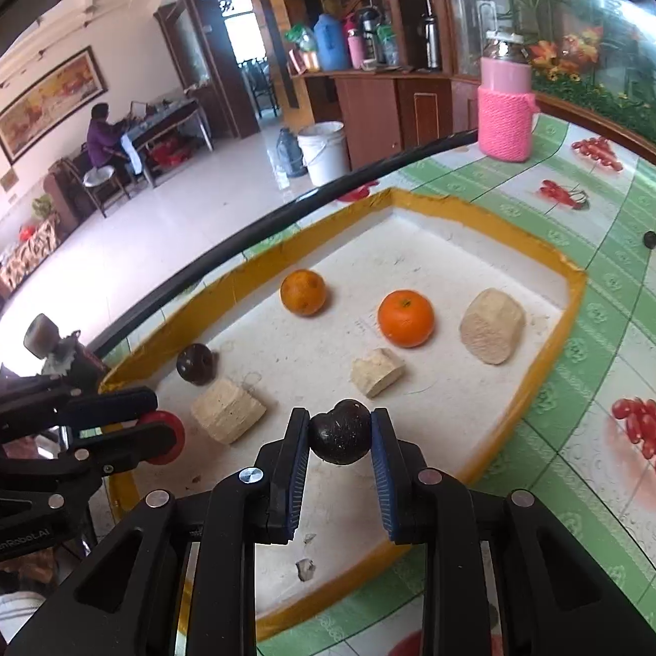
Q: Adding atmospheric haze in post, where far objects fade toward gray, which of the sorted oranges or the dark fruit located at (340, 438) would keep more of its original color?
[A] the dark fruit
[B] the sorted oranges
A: A
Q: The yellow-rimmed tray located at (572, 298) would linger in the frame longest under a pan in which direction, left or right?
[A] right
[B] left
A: A
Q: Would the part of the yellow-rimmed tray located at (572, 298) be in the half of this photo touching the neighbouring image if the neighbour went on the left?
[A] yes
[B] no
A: B
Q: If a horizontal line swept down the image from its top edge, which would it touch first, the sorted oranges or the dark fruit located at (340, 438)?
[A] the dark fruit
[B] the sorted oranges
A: B
